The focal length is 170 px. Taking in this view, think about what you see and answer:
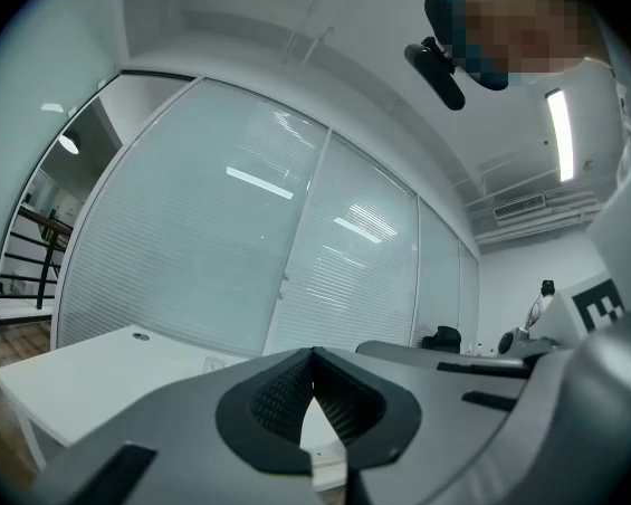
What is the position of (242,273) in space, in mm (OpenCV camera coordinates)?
(-324, 91, 708)

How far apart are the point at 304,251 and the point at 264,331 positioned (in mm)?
436

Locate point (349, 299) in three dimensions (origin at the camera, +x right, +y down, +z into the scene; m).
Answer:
(0.194, 0.272, 0.937)

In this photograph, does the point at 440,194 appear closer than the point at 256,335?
No

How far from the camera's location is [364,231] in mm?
1093

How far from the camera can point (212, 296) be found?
2.057 feet

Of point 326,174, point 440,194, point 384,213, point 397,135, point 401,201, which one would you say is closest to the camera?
point 326,174

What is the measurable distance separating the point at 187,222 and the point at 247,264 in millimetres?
332

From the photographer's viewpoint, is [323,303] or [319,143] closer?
[323,303]

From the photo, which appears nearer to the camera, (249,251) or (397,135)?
(249,251)

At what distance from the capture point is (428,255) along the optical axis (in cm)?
141.7

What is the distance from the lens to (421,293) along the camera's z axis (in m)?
1.272

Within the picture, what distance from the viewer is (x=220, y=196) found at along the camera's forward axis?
0.714 meters

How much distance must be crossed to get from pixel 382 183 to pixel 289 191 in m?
0.840

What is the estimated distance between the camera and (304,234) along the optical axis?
884mm

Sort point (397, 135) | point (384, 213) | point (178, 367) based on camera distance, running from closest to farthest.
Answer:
point (178, 367)
point (384, 213)
point (397, 135)

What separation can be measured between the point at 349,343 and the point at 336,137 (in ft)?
4.712

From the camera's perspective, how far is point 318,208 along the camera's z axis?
959 mm

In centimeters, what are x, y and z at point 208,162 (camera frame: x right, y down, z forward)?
(-53.4, -46.3, 70.6)

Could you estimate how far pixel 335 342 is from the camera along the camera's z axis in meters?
0.848

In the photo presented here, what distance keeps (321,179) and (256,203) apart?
44.9 cm

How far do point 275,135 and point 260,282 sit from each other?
88.4cm

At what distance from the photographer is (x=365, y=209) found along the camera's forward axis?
3.744 feet
